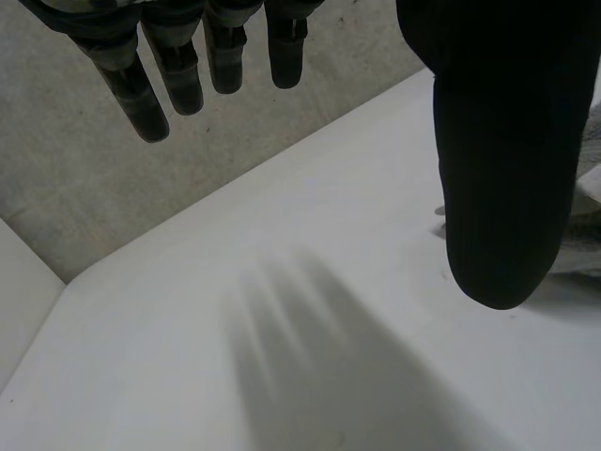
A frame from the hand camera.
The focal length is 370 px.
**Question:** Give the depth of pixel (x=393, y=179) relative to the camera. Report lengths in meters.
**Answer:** 0.36m

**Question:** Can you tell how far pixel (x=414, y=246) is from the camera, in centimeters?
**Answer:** 26cm

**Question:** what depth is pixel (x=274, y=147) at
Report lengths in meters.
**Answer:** 0.69m

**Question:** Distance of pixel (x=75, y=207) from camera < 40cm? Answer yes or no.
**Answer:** no

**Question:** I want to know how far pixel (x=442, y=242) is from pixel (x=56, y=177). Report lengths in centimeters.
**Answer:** 62cm

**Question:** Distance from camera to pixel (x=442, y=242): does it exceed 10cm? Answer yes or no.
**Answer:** yes

